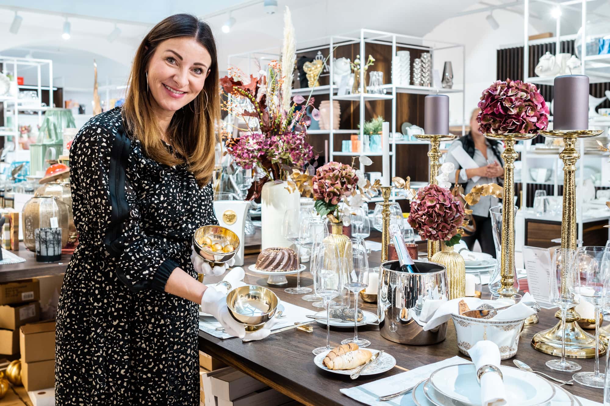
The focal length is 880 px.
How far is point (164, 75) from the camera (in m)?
2.11
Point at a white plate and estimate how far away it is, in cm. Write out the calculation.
Position in the image: (370, 369)
Endpoints: (315, 364), (395, 364)
Span in pixels = 395 - 315 = 80 px
Actual span ≈ 17.4 cm
Depth = focal length · actual span / span in pixels = 880 · 17.4 / 80 = 191.4 cm
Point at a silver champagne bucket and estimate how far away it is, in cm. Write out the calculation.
Position in the image: (411, 302)
Endpoints: (407, 343), (415, 260)
Span in pixels = √((415 - 407)² + (343 - 260)²) = 83 px
Actual span ≈ 19.6 cm
Depth = focal length · actual span / span in pixels = 880 · 19.6 / 83 = 207.8 cm
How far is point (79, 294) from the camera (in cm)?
209.5
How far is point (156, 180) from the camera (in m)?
2.11
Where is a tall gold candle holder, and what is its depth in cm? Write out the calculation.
Position in the image: (568, 239)
Endpoints: (568, 356), (569, 130)
Span in pixels = √((569 - 568)² + (356 - 130)²) = 226 px
Actual span ≈ 53.4 cm
Depth = focal length · actual span / span in pixels = 880 · 53.4 / 226 = 207.9 cm
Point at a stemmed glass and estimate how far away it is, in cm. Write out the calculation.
Position in the image: (561, 298)
Endpoints: (561, 248), (563, 370)
Span in pixels = √((563 - 561)² + (370 - 248)²) = 122 px
Actual span ≈ 27.3 cm
Depth = focal length · actual span / span in pixels = 880 · 27.3 / 122 = 196.9 cm
